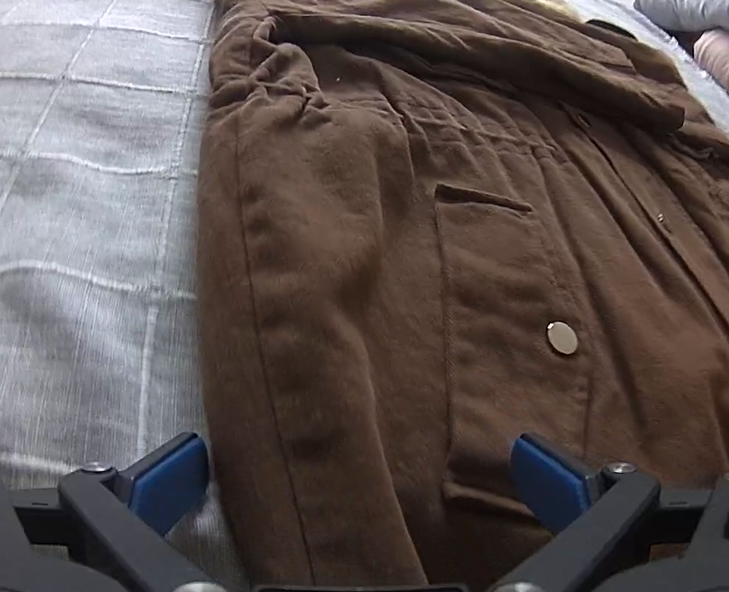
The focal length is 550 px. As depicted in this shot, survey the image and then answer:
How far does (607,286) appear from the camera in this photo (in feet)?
0.745

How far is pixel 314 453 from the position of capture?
0.135 m

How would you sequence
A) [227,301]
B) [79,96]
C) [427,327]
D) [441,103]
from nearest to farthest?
[227,301], [427,327], [79,96], [441,103]

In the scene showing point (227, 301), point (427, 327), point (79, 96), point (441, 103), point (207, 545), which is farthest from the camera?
point (441, 103)

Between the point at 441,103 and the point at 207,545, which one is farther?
the point at 441,103

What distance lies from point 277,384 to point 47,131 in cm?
17.0

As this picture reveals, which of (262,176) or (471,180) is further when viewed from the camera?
(471,180)

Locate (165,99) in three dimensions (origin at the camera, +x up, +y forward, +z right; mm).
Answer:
(102, 253, -102)

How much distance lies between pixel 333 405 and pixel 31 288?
0.109 metres

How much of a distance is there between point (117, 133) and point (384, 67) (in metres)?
0.151

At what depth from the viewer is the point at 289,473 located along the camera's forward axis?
5.22 inches

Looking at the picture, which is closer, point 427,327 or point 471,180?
point 427,327

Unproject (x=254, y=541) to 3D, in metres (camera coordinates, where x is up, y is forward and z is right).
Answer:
(-0.062, 0.125, -0.028)

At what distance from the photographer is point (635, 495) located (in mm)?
85

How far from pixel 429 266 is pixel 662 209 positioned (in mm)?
206

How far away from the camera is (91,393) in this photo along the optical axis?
5.57 inches

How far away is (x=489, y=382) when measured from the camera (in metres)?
0.178

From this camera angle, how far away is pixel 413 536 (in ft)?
0.467

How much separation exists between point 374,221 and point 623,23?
1.001 m

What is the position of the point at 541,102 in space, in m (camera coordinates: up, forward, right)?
(0.135, 0.347, 0.123)

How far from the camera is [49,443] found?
0.127m

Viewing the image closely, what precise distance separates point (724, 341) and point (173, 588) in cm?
27.0

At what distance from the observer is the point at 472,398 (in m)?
0.171
